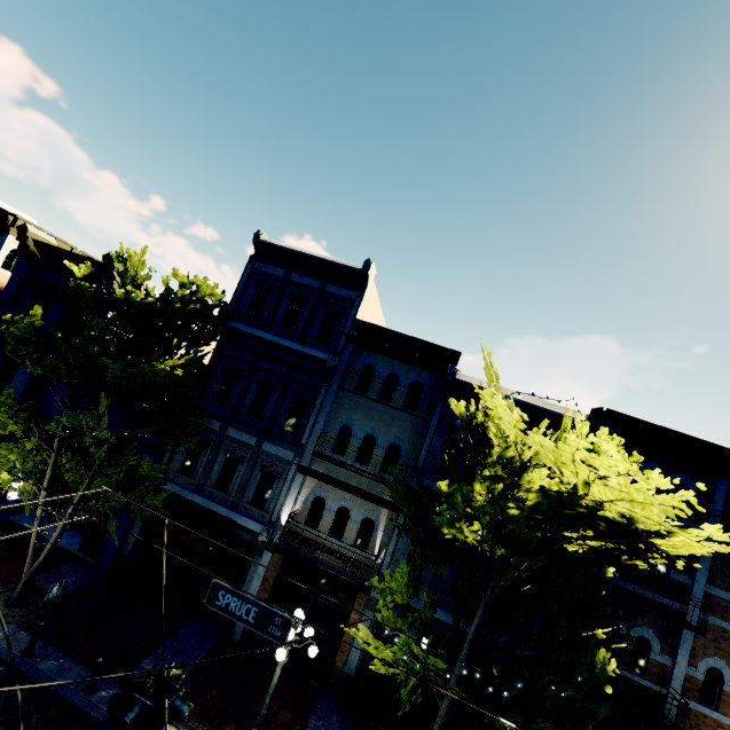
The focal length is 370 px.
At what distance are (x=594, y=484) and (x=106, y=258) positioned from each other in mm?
18706

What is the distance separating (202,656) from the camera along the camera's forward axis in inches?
453

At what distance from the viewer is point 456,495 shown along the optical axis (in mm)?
8020

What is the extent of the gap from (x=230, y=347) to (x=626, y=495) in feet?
46.1

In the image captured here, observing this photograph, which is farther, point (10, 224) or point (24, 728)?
point (10, 224)

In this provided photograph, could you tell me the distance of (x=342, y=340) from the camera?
14467 mm

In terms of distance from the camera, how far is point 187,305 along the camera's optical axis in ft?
35.5

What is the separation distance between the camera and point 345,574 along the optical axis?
1280 centimetres

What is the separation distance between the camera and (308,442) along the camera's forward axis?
14.0 m

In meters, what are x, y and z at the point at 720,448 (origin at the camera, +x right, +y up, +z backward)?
(11.51, -2.73, -11.90)

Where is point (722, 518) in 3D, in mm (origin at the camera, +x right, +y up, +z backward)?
(10732, -4624, -11026)

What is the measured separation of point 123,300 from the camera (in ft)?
35.9

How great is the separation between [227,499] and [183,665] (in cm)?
1013

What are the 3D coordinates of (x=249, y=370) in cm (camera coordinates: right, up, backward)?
(-476, -26, -1506)

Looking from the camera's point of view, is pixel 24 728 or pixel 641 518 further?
pixel 24 728

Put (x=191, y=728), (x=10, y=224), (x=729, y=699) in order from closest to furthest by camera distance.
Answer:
(x=191, y=728) → (x=729, y=699) → (x=10, y=224)

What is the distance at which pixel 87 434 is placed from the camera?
10.6 m

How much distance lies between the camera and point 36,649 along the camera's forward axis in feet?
31.9

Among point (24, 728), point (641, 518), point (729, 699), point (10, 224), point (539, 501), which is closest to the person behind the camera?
point (641, 518)

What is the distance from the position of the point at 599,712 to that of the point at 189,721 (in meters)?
9.05

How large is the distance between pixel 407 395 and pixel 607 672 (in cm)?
912

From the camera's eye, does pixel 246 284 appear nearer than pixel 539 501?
No

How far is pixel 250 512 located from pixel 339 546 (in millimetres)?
3996
